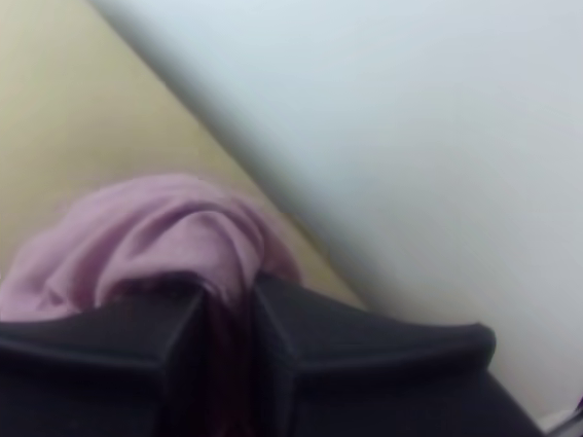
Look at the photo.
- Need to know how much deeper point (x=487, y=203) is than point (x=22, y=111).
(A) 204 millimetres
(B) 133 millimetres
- A
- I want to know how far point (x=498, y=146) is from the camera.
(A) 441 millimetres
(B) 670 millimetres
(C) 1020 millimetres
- A
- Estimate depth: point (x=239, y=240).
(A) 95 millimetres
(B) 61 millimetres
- A
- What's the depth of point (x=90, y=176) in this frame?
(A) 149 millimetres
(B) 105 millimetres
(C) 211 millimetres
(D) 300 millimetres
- D
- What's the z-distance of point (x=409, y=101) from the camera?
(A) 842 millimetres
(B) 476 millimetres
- B
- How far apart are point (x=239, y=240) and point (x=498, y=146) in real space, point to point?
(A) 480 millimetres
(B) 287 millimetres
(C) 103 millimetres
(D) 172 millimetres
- A
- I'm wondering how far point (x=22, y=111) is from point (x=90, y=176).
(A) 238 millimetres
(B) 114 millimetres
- B
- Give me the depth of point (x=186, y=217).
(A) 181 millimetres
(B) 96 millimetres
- B
